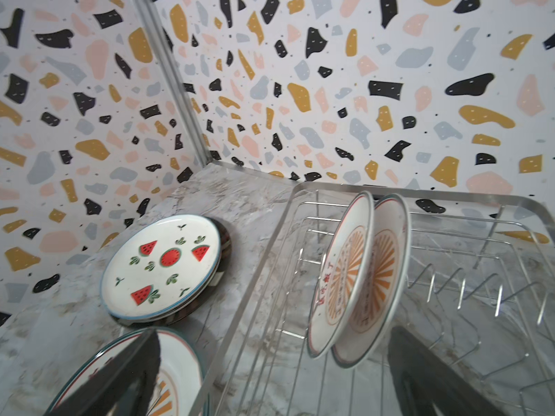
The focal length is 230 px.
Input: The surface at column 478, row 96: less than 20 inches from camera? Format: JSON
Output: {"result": true}
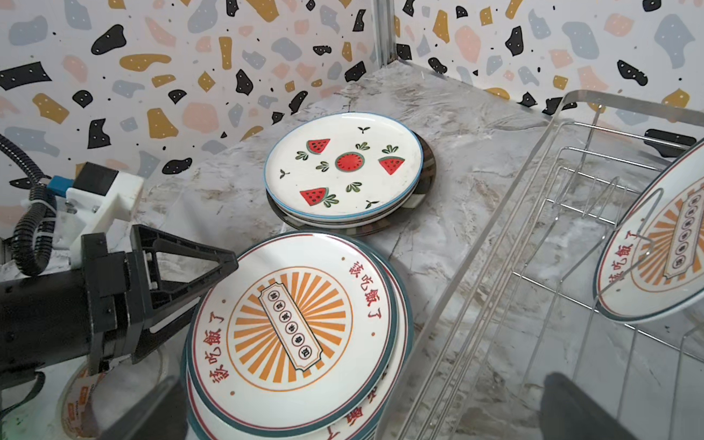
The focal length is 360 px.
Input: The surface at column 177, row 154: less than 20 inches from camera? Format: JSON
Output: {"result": false}
